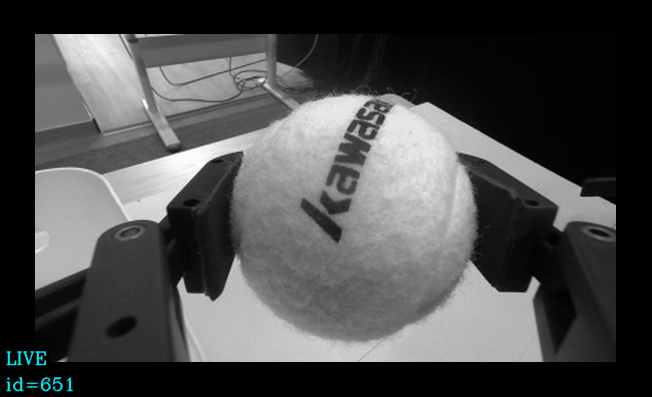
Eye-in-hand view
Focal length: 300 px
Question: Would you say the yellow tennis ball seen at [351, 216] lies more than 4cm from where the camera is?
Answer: Yes

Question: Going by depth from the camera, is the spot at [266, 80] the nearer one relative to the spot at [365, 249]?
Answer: No

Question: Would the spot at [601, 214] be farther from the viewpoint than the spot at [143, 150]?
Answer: No

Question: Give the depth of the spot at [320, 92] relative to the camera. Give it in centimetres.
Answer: 210.1

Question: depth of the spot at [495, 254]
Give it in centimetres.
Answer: 8.5

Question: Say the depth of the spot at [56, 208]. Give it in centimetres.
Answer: 20.2

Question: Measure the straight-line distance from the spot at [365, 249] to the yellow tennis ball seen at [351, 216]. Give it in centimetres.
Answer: 0.8

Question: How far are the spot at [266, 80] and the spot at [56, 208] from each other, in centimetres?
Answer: 208.3

